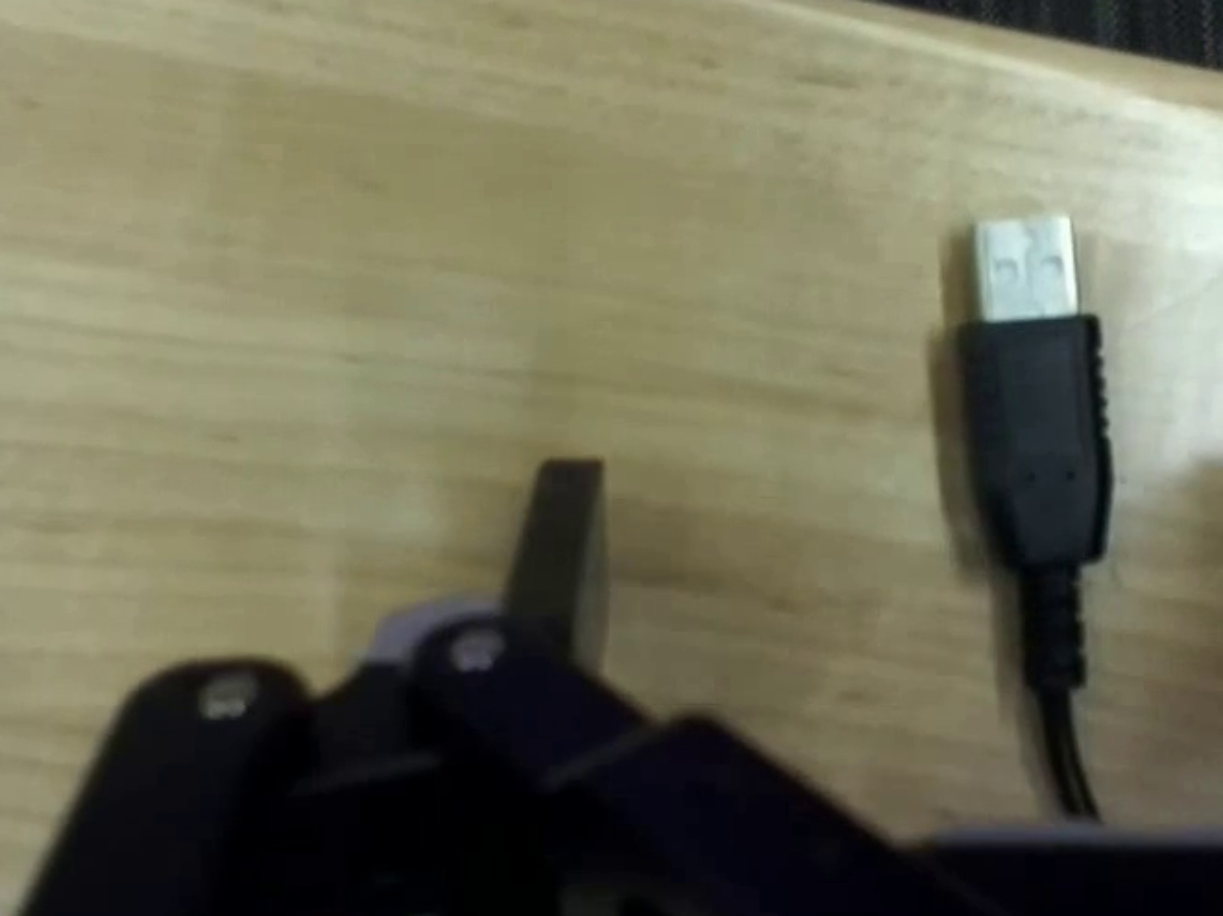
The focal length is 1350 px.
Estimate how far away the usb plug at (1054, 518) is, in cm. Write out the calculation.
True size ≈ 1.5 cm
Edge pixels: (979, 526), (1110, 513)
Size in the image = √((1110 − 979)² + (526 − 513)²) = 132 px
Depth = focal length × true size / size in the image = 1350 × 1.5 / 132 = 15.3 cm
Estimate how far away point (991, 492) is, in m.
0.161
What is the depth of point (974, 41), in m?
0.171
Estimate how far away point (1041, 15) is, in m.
1.223
